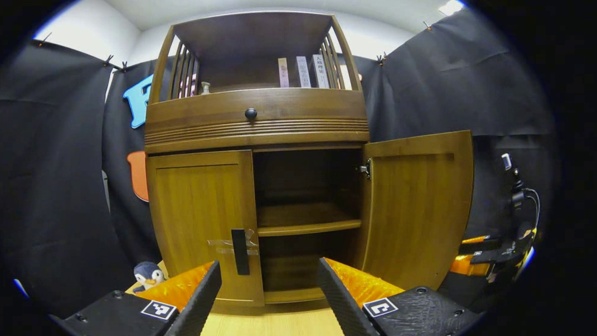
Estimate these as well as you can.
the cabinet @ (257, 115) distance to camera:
39.2 cm
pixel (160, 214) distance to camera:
36.3 cm
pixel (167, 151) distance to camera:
36.0 cm
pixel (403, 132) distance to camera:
100.6 cm
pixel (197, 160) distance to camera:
37.4 cm
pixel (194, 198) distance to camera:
37.8 cm
